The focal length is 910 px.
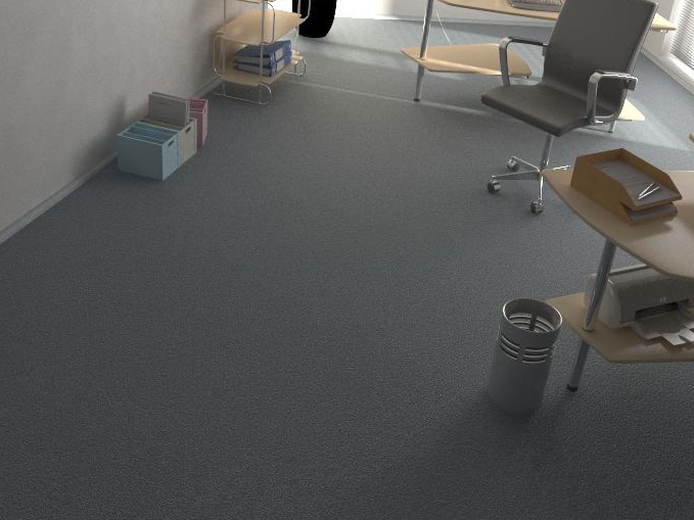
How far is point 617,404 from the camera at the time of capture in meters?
3.35

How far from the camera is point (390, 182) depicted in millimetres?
4731

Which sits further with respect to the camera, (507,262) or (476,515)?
(507,262)

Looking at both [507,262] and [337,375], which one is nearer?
[337,375]

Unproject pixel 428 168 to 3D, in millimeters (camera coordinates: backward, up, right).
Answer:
(-4915, 502, 447)

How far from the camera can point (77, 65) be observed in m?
4.18

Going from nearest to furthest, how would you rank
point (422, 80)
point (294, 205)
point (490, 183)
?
point (294, 205), point (490, 183), point (422, 80)

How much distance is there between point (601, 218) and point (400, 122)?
8.36ft

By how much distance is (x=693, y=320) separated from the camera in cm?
333

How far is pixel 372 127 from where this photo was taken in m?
5.32

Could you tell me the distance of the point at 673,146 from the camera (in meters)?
5.47

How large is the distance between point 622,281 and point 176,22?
2.95 meters

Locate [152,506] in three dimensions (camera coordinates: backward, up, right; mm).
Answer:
(-2773, -739, -582)

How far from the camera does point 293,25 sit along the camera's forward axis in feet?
18.3

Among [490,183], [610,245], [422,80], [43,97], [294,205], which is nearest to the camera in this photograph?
[610,245]

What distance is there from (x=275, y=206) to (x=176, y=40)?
1.30 meters

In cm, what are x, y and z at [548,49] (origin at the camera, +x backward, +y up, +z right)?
(-467, 110, 105)

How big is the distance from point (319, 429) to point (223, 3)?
3273 mm

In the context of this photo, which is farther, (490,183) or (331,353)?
(490,183)

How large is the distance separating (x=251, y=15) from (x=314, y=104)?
2.36 feet

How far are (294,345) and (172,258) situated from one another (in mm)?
782

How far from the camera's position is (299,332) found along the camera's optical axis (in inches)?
140

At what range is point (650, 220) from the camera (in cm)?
304
